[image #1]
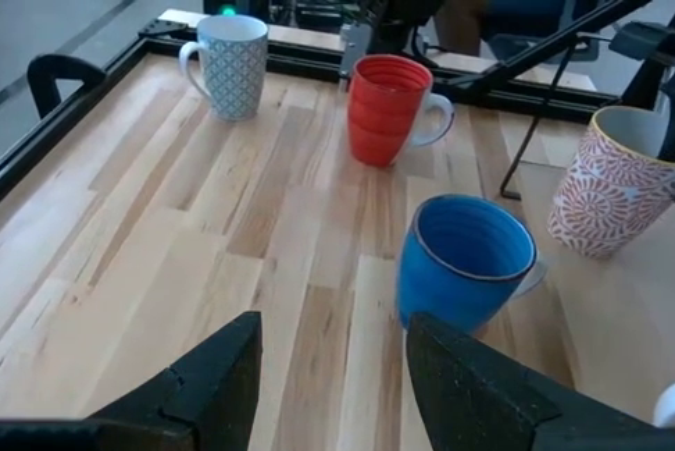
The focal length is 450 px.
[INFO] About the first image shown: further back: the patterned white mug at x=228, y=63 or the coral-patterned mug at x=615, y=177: The patterned white mug
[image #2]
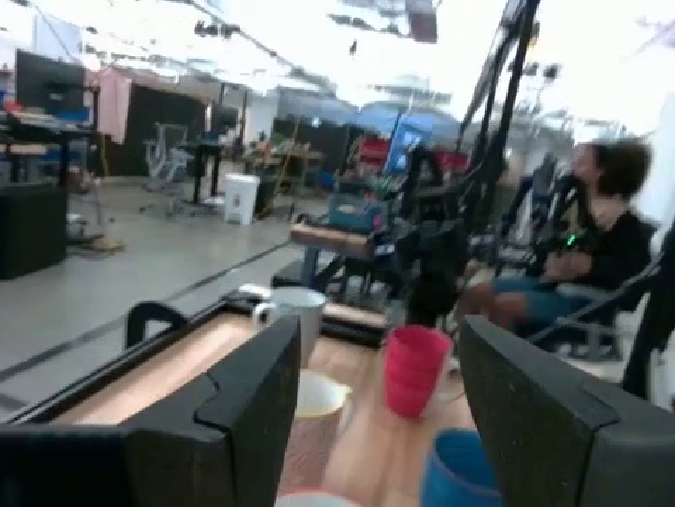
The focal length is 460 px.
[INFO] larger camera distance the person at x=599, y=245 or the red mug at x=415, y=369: The person
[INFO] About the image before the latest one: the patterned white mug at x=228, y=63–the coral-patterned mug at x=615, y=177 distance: 0.405 m
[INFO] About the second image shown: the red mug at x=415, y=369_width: 0.075 m
